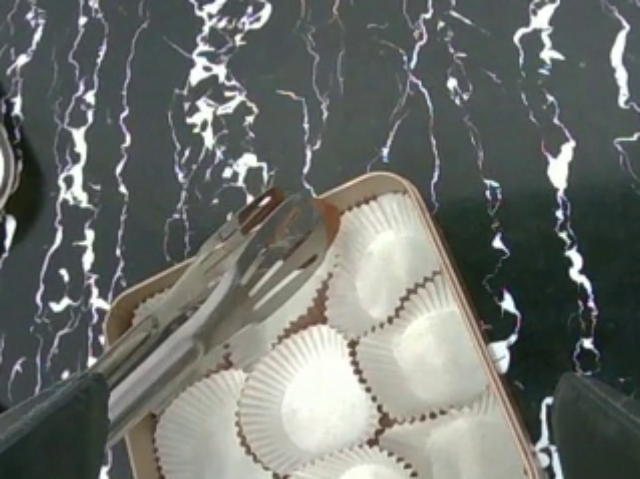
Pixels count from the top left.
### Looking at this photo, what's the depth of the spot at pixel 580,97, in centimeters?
roughly 43.4 centimeters

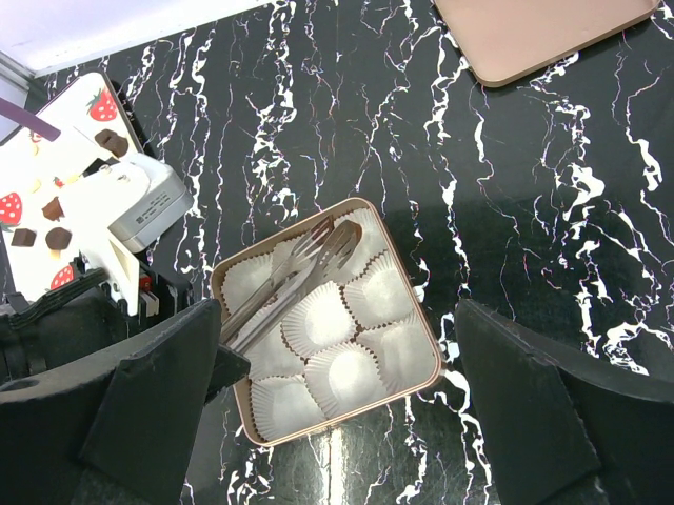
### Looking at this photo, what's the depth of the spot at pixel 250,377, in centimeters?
roughly 40.6 centimeters

